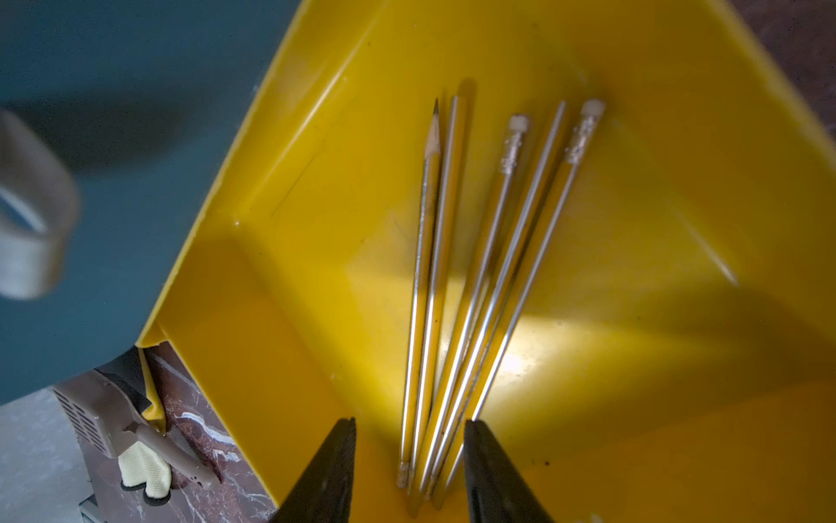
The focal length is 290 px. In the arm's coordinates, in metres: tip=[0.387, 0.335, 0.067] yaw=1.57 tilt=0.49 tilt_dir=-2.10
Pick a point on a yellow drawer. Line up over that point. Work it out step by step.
Yellow drawer: pixel (317, 271)
Going straight down, the gripper lands at: (452, 360)
Gap right in the image ≈ -0.078 m
Gap up in the image ≈ 0.030 m
Image right, in the arm's axes = (cos(yaw), sin(yaw)) = (cos(1.57), sin(1.57)) = (0.001, 1.000)
Image up, in the arm's axes = (-sin(yaw), cos(yaw)) = (-1.000, 0.001)
Move = gap right * image right + gap up * image up = -0.078 * (0.001, 1.000) + 0.030 * (-1.000, 0.001) = (-0.030, -0.078) m
Goal = tip + move = (0.387, 0.335) + (-0.030, -0.078) = (0.357, 0.257) m
Length of the move = sqrt((-0.030)^2 + (-0.078)^2) = 0.084 m
Already lined up (within 0.02 m)? 0.084 >= 0.02, so no
